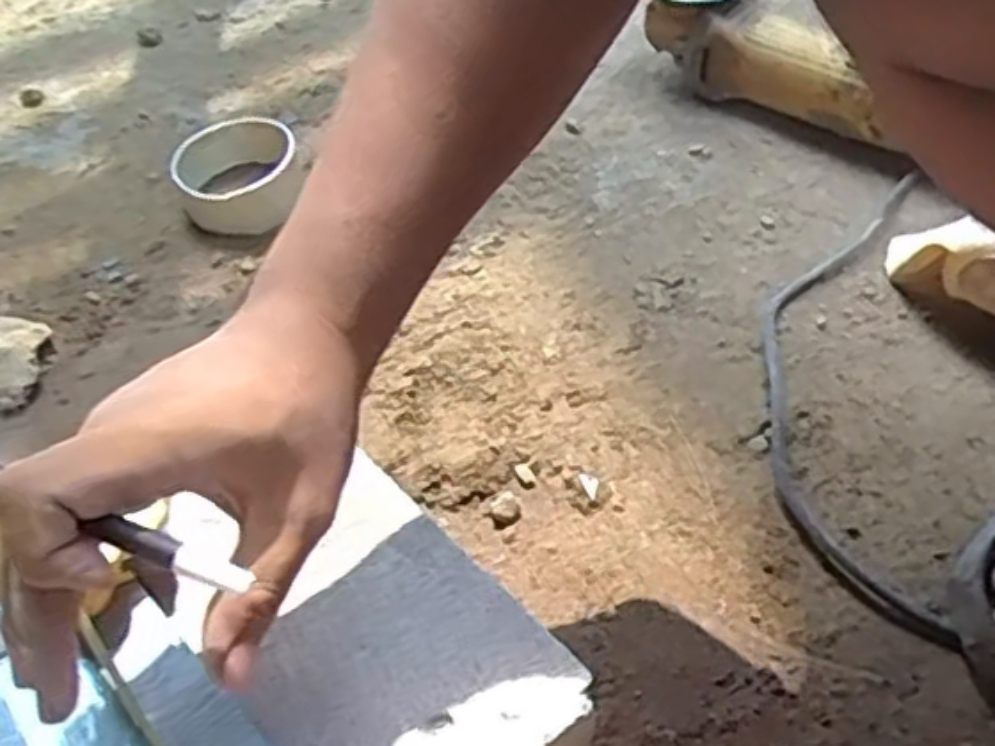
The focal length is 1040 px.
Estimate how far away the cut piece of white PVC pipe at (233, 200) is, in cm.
75.7
